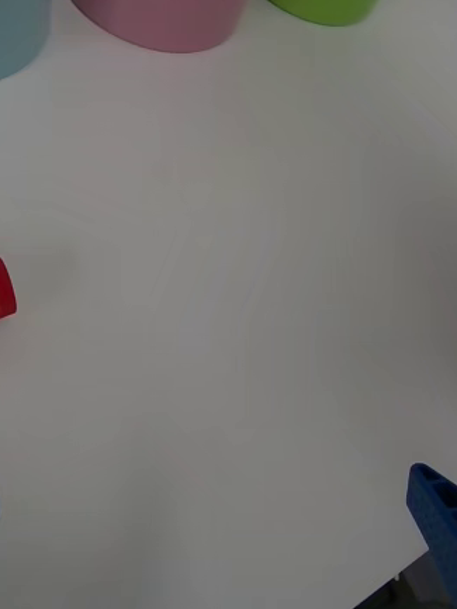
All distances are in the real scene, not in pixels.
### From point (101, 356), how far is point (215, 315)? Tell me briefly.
As the crow flies, point (101, 356) to point (215, 315) is 2.8 in.

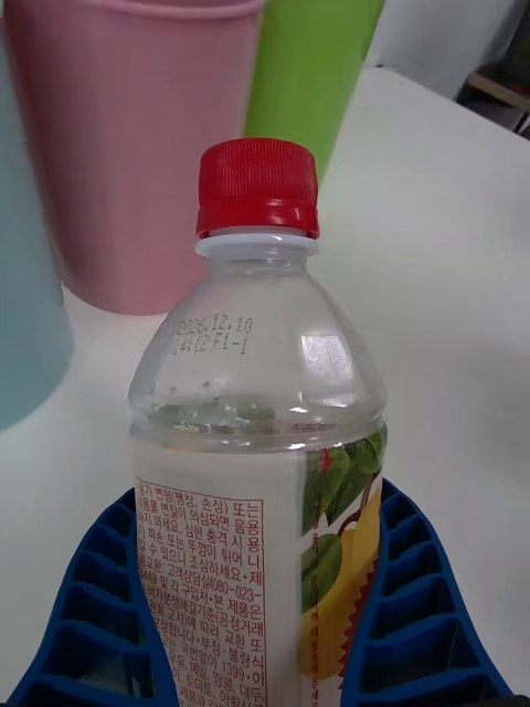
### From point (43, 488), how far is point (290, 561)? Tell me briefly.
As the crow flies, point (43, 488) to point (290, 561) is 9.4 in.

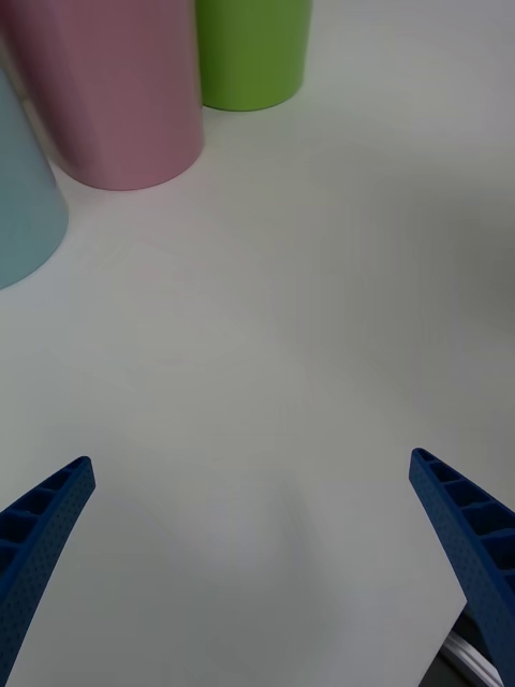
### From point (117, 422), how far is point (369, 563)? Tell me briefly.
As the crow flies, point (117, 422) to point (369, 563) is 6.9 in.

